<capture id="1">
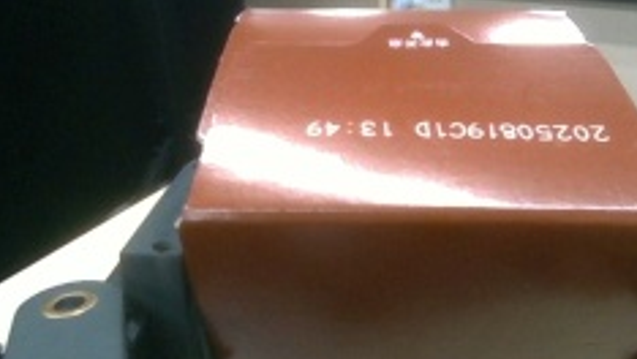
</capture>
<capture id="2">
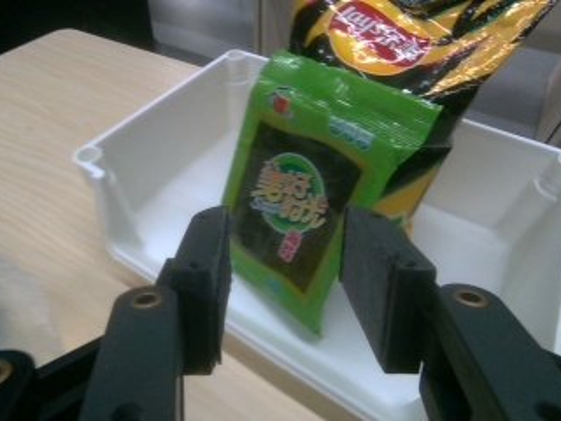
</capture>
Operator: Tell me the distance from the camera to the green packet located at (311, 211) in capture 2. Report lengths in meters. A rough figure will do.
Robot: 0.2m
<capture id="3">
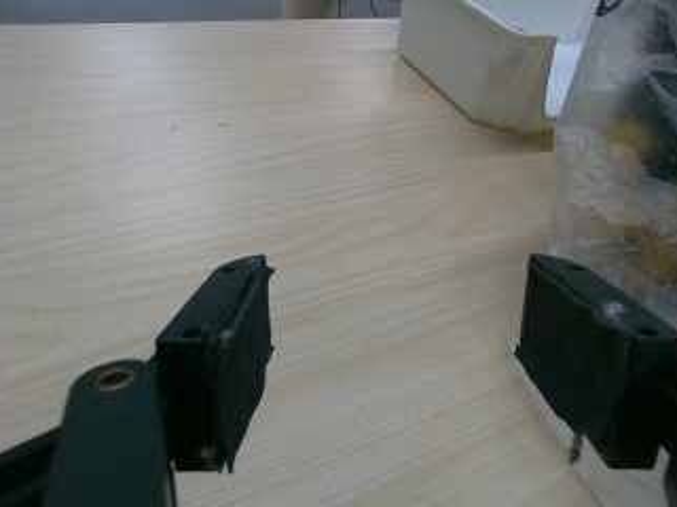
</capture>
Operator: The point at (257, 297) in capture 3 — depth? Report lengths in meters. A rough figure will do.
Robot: 0.1m
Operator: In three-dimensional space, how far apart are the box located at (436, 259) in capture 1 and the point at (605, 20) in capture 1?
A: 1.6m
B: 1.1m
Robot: A
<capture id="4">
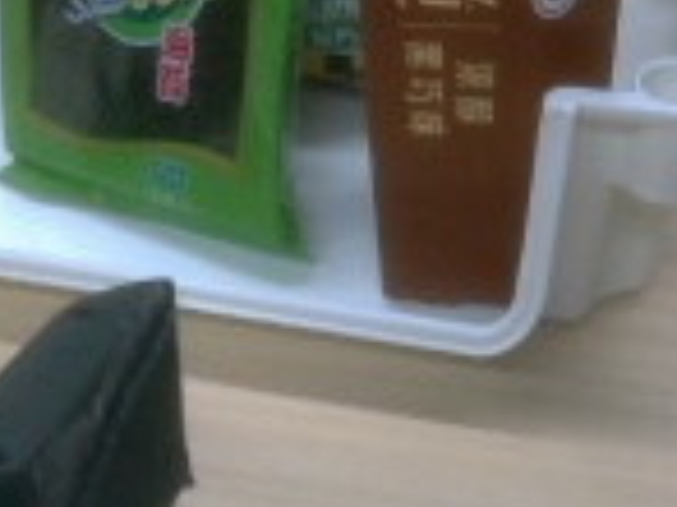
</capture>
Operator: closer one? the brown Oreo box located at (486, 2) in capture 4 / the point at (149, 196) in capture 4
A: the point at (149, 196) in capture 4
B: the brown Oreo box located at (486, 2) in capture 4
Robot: B
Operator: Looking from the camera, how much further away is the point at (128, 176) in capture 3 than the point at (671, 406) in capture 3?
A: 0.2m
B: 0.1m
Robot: A
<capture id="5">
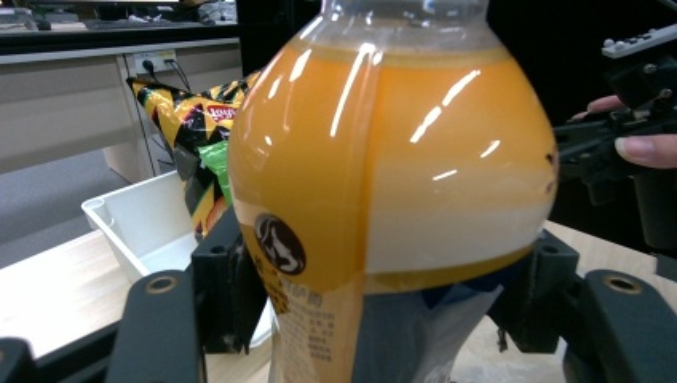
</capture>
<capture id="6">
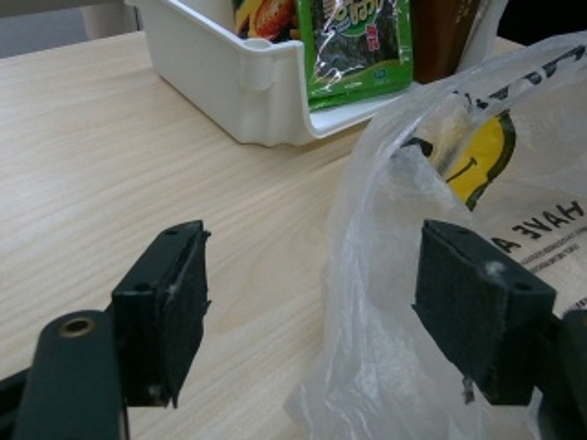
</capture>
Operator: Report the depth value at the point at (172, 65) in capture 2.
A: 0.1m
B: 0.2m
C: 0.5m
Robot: C
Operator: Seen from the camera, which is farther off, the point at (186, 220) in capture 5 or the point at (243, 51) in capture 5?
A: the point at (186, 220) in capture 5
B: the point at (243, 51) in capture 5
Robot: B
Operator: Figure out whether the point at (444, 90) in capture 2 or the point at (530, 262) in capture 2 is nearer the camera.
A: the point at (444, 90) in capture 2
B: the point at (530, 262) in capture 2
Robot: A
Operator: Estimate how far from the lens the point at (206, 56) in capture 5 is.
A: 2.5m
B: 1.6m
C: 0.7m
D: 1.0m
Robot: B
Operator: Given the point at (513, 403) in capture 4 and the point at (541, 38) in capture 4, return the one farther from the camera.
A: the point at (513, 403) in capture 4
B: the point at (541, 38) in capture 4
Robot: A
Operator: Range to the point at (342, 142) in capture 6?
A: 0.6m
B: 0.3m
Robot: B
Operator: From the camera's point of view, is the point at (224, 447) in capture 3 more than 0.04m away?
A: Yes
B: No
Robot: A
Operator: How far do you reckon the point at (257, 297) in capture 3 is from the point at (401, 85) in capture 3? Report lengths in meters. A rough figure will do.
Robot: 0.4m
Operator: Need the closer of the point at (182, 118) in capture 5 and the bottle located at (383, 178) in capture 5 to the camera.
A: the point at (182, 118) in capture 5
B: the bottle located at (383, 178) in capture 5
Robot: B
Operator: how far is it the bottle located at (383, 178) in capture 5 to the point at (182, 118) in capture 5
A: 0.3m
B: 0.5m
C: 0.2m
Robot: A
